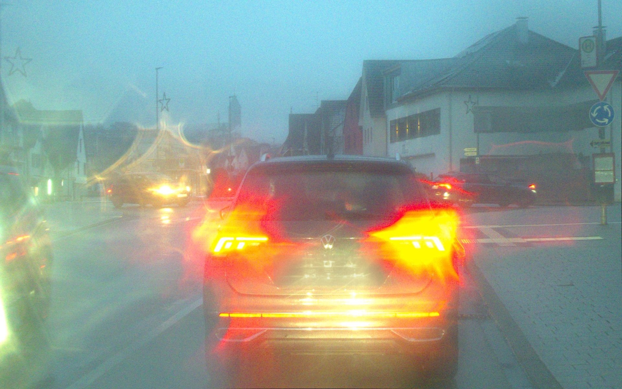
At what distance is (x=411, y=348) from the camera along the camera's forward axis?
23.4 ft

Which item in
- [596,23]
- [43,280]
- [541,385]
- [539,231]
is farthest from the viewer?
[596,23]

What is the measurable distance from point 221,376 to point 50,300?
15.0 ft

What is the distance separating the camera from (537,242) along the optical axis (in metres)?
21.5

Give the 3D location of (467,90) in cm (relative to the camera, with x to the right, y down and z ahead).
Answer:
(1032, -645, 7241)

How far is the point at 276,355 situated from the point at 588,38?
21075 millimetres

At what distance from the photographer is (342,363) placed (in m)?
7.15

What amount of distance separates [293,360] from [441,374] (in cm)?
98

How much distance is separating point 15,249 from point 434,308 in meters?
4.09

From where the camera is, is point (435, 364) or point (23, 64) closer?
point (435, 364)

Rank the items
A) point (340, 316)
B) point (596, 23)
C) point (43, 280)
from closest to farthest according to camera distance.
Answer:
point (340, 316) < point (43, 280) < point (596, 23)

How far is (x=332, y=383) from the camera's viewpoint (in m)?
7.22

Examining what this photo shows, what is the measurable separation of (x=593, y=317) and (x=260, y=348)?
5.14 metres

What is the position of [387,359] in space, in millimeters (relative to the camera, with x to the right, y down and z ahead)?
(508, 1079, 7123)

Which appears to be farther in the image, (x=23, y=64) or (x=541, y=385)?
(x=23, y=64)

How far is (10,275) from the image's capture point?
30.8 feet

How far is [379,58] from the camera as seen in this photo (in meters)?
7.19

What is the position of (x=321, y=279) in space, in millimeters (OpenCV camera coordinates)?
(81, 572, 7189)

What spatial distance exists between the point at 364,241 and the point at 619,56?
67.8ft

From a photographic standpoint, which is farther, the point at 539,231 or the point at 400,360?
the point at 539,231

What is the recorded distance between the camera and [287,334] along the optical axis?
7.15 meters

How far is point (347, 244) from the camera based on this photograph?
7.22m

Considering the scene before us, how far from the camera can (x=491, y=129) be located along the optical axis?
238 ft
